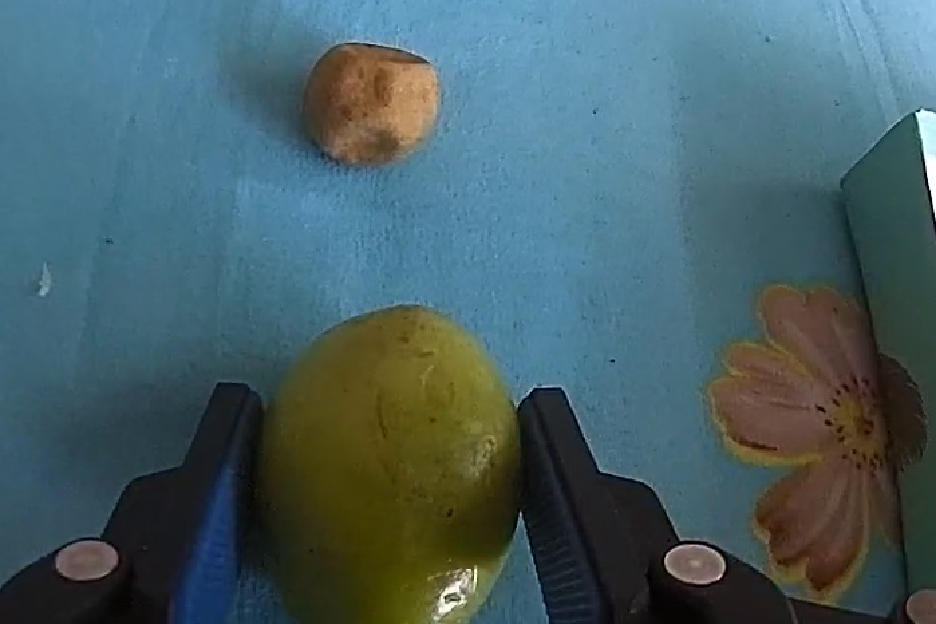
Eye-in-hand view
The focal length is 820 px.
Input: In a y-up frame laid over the photo, is the y component of the offset vector from the small green fruit at [391, 446] toward the small tan fruit at [368, 95] positive or negative?
Output: Positive
Input: With +z pointing forward from the camera, does the small tan fruit at [368, 95] have the lesser z coordinate compared with the small green fruit at [391, 446]?
Output: No
